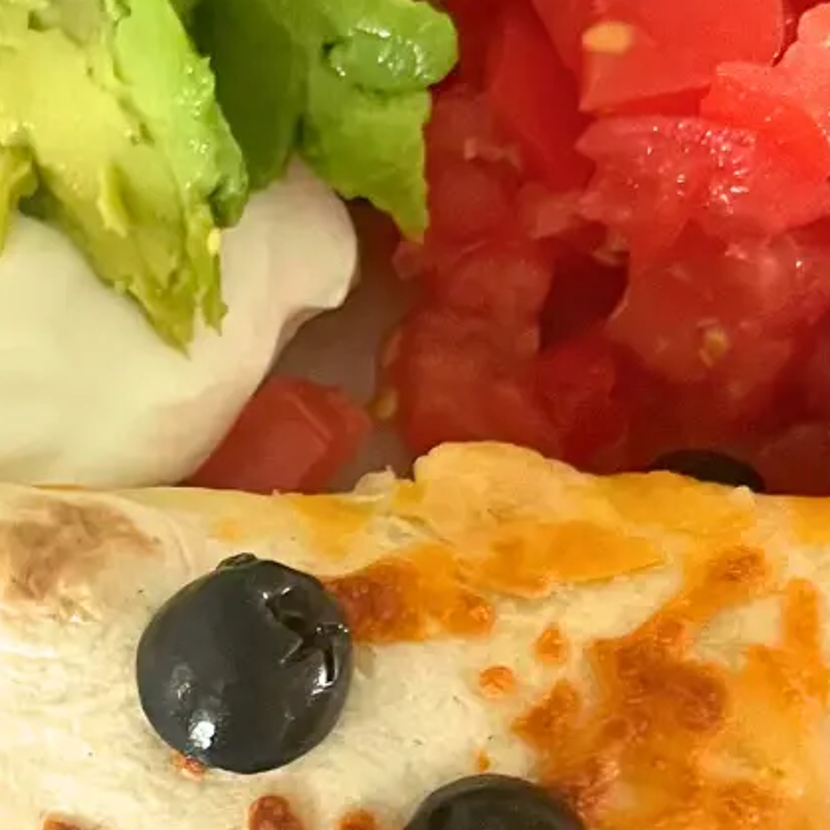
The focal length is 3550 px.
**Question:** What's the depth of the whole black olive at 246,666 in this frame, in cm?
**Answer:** 26.1cm

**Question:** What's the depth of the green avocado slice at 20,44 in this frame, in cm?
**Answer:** 28.1cm

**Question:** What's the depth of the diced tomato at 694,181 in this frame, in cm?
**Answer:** 29.0cm

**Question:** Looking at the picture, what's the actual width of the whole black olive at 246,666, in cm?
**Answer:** 1.6cm

